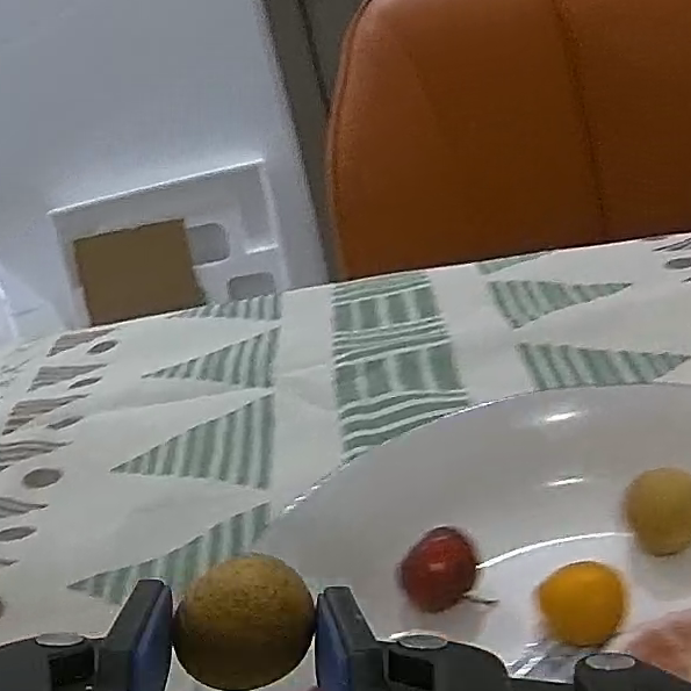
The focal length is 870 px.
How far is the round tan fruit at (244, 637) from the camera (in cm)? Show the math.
Physical span ≈ 2.1 cm
Endpoints: (244, 556), (244, 690)
Apparent span = 690 − 556 = 134 px
Depth = focal length × physical span / apparent span = 870 × 2.1 / 134 = 13.6 cm
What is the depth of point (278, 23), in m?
1.564
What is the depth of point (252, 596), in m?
0.132
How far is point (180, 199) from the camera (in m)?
1.734
